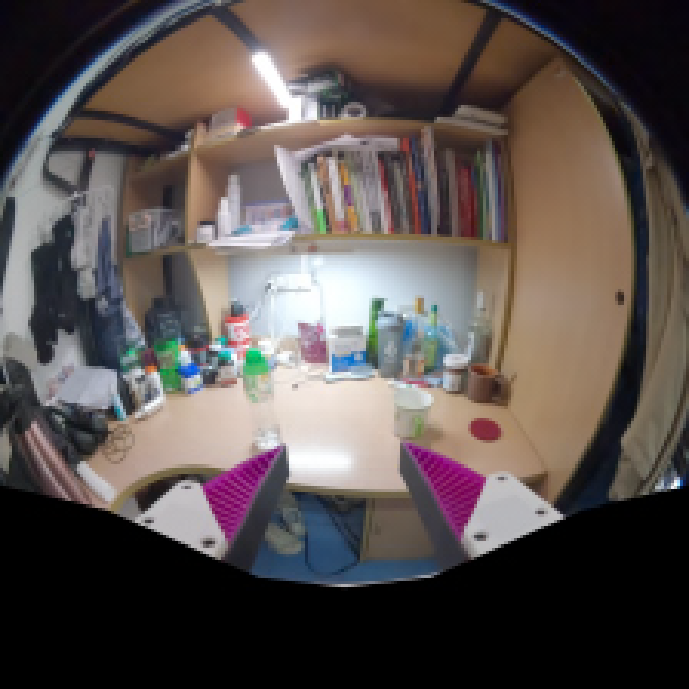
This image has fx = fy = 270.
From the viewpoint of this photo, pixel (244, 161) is 0.790 meters away.
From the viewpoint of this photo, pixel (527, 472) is 0.437 meters away.
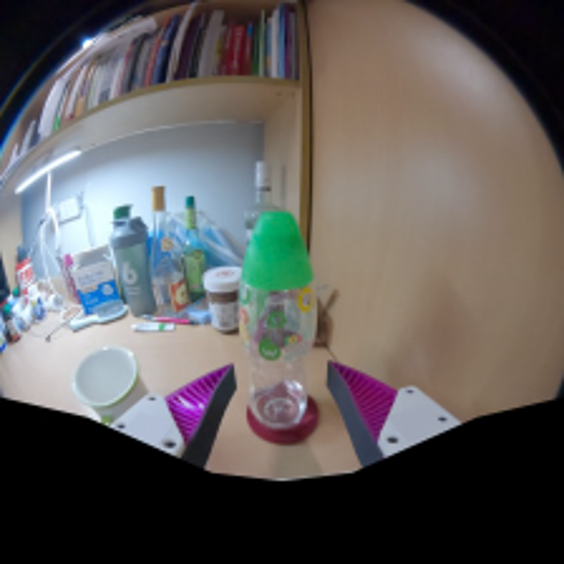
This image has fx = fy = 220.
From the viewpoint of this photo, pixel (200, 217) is 0.451 meters away.
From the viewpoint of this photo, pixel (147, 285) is 0.411 meters away.
